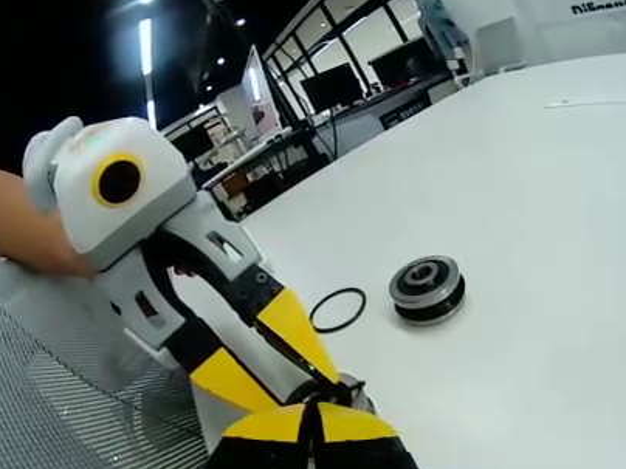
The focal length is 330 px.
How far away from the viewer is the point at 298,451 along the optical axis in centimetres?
6.9

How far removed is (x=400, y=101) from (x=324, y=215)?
1.990 metres

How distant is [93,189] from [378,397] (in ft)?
0.548

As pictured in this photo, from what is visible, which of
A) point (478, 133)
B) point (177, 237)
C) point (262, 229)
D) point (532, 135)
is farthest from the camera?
point (262, 229)

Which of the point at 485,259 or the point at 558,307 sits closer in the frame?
the point at 558,307

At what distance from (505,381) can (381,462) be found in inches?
3.03

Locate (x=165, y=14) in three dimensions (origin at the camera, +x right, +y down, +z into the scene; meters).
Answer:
(-1.426, -2.214, 2.466)

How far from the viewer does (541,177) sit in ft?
0.760

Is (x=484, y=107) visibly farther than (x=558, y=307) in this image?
Yes

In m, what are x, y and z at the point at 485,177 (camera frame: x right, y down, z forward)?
(0.170, -0.058, 0.288)

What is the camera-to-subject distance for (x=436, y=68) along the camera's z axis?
2.191m

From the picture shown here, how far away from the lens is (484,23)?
1.688 metres

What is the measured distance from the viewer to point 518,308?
137mm

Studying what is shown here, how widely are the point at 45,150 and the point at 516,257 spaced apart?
27.5 cm

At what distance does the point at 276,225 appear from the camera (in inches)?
19.85

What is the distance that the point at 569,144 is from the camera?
251 millimetres

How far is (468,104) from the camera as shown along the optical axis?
645mm
